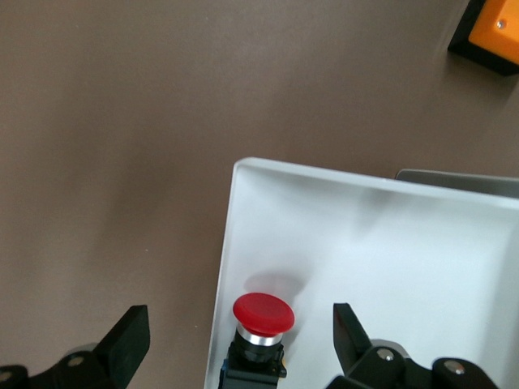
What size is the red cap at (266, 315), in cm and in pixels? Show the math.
True span: about 3.8 cm
Opposite edges: (233, 305), (293, 324)
Span in the image = sqrt((293 - 233)^2 + (324 - 305)^2) = 63 px
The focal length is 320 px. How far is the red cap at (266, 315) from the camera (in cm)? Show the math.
Depth = focal length * true span / span in the image = 320 * 3.8 / 63 = 19.3 cm
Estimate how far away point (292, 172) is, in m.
0.167
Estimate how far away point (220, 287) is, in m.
0.203
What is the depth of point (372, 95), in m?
0.339
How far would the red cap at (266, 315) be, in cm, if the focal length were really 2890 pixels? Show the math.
Depth = focal length * true span / span in the image = 2890 * 3.8 / 63 = 174.3 cm
